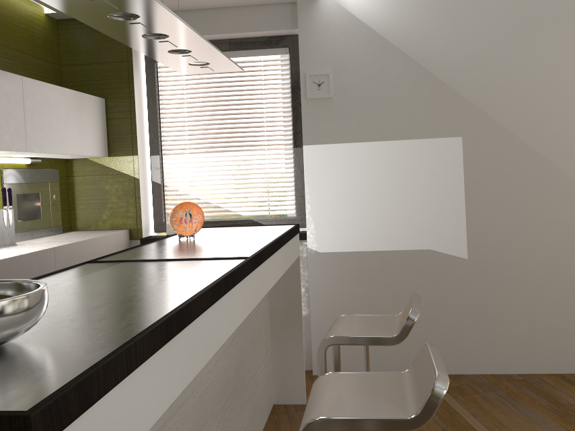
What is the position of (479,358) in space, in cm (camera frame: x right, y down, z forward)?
(134, 99, 412)

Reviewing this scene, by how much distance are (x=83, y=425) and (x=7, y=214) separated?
9.64 ft

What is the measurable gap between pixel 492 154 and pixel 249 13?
6.53 feet

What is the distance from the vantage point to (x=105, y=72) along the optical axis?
446 cm

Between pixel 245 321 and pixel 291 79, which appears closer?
pixel 245 321

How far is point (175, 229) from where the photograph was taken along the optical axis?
3094 millimetres

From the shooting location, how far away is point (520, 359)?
408 cm

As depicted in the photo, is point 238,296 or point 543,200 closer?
point 238,296

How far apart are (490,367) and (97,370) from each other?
3658 mm

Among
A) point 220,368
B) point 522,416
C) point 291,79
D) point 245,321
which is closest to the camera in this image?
point 220,368

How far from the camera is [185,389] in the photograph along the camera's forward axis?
2086 millimetres

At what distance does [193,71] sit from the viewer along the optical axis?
10.0ft

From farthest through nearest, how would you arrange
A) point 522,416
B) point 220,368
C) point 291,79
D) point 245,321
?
point 291,79 > point 522,416 > point 245,321 > point 220,368

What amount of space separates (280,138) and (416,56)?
117cm

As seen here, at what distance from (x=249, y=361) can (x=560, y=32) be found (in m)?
2.92

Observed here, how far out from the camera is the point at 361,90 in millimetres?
4101

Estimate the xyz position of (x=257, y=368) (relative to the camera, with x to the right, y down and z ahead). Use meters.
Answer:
(-0.17, 0.85, 3.31)

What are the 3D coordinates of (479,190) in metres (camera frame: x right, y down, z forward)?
(1.32, -0.17, 4.04)

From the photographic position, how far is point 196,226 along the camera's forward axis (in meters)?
3.09

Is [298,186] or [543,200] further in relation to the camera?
[298,186]

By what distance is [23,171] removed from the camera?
3.95 m

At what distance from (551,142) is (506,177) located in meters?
0.38

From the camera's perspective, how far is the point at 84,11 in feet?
6.29
